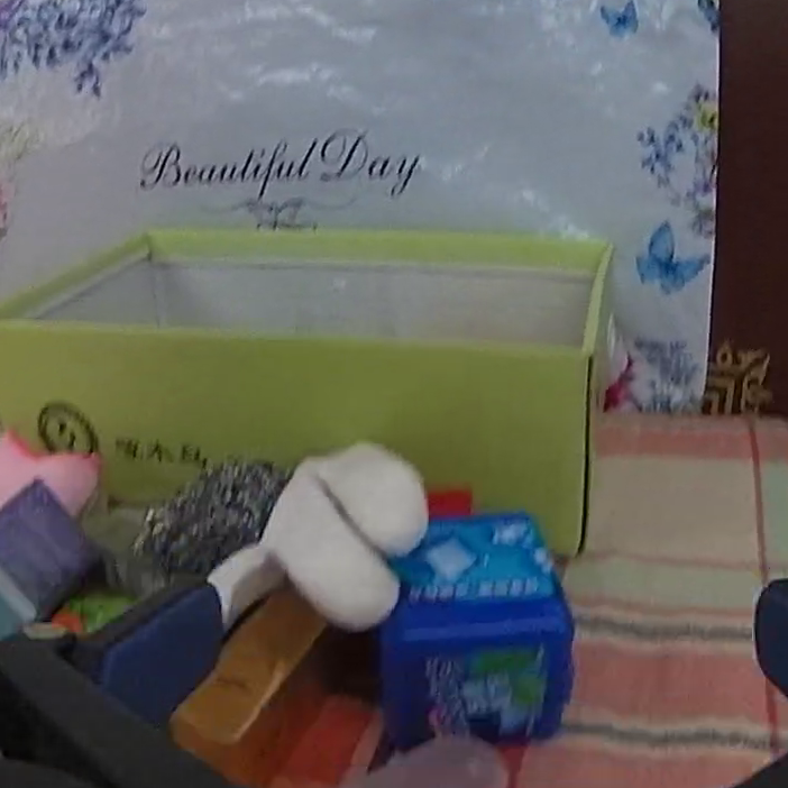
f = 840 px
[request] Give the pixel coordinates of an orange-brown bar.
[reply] (254, 676)
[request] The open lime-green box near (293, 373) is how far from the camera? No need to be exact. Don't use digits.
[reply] Thirty-one centimetres
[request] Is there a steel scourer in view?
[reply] Yep
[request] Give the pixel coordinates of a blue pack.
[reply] (484, 631)
